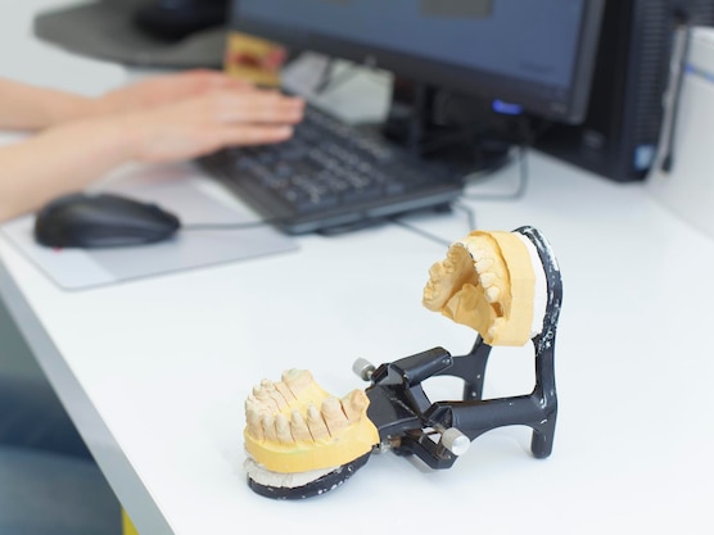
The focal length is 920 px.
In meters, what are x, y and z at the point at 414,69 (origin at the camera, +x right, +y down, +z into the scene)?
(0.06, -0.21, 0.99)

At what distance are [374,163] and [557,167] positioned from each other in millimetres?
242

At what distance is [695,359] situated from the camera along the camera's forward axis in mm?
639

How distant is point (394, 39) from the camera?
1021 millimetres

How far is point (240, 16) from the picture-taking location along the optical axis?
1.27 m

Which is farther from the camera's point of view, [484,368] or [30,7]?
[30,7]

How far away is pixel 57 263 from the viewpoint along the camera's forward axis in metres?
0.76

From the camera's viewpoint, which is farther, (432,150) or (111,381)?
(432,150)

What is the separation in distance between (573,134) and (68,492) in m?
0.65

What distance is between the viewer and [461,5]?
3.08 feet

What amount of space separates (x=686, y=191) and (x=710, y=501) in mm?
456

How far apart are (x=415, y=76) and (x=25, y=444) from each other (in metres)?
0.56

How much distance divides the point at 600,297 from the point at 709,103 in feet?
0.82

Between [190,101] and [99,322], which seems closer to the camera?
[99,322]

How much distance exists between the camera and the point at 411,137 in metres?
1.06

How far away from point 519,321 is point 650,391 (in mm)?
163

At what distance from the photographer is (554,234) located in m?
0.85

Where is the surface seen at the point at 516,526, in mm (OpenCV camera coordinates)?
(82, 133, 469)

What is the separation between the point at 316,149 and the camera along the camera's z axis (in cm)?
98

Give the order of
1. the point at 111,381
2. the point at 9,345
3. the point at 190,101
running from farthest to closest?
the point at 9,345 → the point at 190,101 → the point at 111,381

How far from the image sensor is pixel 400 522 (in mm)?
468

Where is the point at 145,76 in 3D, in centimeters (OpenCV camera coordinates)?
(-31, -28, 135)

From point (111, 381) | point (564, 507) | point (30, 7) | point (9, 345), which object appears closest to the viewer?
point (564, 507)
